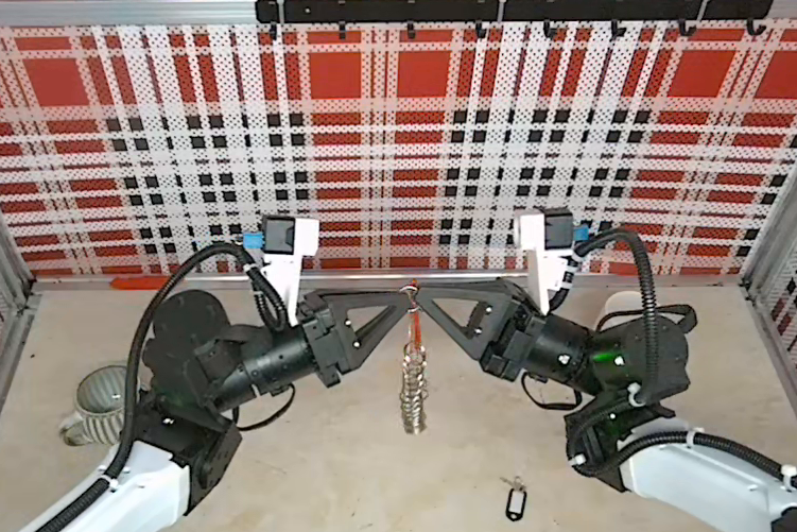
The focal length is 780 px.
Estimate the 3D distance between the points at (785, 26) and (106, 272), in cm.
103.3
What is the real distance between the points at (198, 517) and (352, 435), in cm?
23.3
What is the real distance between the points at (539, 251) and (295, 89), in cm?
51.6
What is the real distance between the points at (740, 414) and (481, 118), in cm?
54.4
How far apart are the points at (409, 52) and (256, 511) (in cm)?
61.7
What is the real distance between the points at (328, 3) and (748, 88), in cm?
57.4
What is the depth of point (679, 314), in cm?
64.5
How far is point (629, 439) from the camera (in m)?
0.66
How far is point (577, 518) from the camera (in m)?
0.98
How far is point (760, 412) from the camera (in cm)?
107.1
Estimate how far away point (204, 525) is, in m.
0.98
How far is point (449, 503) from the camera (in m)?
0.99
